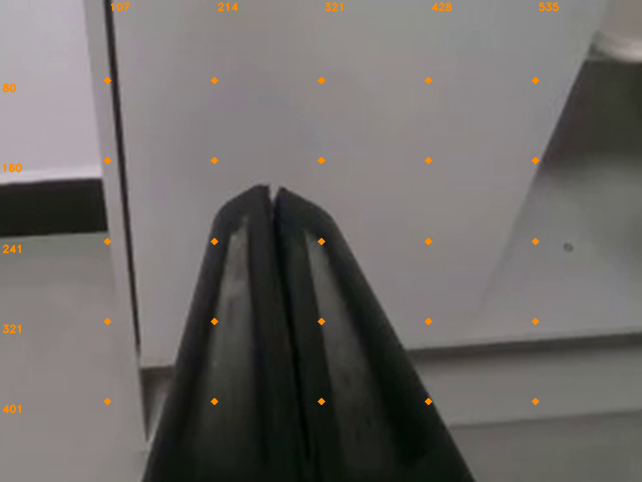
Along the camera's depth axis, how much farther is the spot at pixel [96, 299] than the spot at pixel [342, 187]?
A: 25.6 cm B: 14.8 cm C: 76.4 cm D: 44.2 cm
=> A: 25.6 cm
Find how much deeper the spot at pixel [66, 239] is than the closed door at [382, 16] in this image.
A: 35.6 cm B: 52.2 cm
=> A: 35.6 cm
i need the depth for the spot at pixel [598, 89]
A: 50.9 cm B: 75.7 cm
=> B: 75.7 cm
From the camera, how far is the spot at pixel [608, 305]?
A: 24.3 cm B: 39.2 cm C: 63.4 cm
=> C: 63.4 cm
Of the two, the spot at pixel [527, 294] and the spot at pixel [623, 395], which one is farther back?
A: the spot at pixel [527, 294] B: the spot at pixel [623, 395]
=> B: the spot at pixel [623, 395]
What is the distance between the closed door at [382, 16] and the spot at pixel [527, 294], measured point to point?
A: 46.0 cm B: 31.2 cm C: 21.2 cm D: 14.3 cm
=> B: 31.2 cm
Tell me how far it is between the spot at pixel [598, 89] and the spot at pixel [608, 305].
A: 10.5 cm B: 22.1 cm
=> B: 22.1 cm
